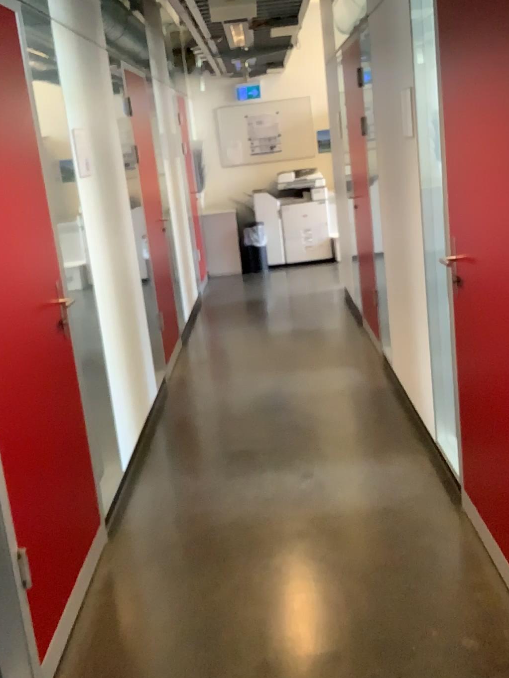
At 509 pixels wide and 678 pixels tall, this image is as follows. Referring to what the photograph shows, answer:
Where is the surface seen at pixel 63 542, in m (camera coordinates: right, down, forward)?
(-0.69, 0.73, 2.88)

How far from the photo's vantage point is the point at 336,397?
486cm

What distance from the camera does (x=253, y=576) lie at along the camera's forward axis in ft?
9.79

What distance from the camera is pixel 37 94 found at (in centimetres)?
311

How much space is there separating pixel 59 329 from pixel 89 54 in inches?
65.8

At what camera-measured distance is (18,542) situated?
2327 mm

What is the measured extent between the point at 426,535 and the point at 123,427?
5.53 ft

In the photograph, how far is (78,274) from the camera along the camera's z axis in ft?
11.9

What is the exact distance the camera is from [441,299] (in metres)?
3.40

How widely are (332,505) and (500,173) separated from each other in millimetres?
1707

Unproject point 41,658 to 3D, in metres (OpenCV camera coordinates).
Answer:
(-0.68, 1.01, 2.55)

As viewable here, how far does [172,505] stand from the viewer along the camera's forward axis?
12.0 feet

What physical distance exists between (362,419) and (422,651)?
206 centimetres

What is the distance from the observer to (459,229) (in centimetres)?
276

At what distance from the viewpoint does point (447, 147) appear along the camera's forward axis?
8.91ft

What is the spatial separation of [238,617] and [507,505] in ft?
3.20

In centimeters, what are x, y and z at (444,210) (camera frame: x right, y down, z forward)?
(69, -47, 293)
